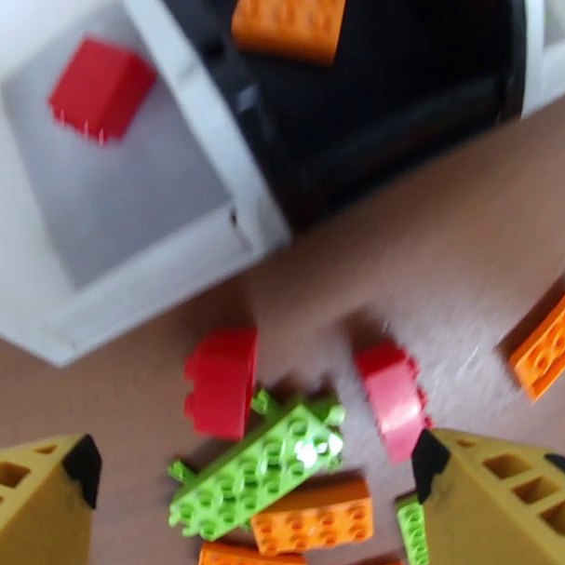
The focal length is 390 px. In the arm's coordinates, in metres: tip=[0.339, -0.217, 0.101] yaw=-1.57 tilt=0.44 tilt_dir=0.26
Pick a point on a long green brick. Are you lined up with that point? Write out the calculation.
Long green brick: pixel (258, 470)
Where the gripper would land: (273, 362)
Offset right in the image ≈ -0.005 m
Offset up in the image ≈ -0.050 m
Image right, in the arm's axes = (cos(yaw), sin(yaw)) = (cos(-1.57), sin(-1.57)) = (0.001, -1.000)
Image up, in the arm's axes = (-sin(yaw), cos(yaw)) = (1.000, 0.001)
Move = offset right × image right + offset up × image up = -0.005 × (0.001, -1.000) + (-0.050) × (1.000, 0.001) = (-0.050, 0.005) m
Target = tip + move = (0.339, -0.217) + (-0.050, 0.005) = (0.289, -0.212) m
Distance to move = √((-0.050)² + 0.005²) = 0.050 m
Lined up (within 0.02 m)? 0.050 ≥ 0.02, so no
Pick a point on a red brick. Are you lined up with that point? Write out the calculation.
Red brick: pixel (222, 383)
Where the gripper would land: (273, 362)
Offset right in the image ≈ -0.016 m
Offset up in the image ≈ 0.005 m, after correcting for the viewing angle (in raw pixels, the point is below the landing spot)
Image right, in the arm's axes = (cos(yaw), sin(yaw)) = (cos(-1.57), sin(-1.57)) = (0.001, -1.000)
Image up, in the arm's axes = (-sin(yaw), cos(yaw)) = (1.000, 0.001)
Move = offset right × image right + offset up × image up = -0.016 × (0.001, -1.000) + 0.005 × (1.000, 0.001) = (0.005, 0.016) m
Target = tip + move = (0.339, -0.217) + (0.005, 0.016) = (0.344, -0.201) m
Distance to move = √(0.005² + 0.016²) = 0.017 m
Lined up (within 0.02 m)? 0.017 < 0.02, so yes
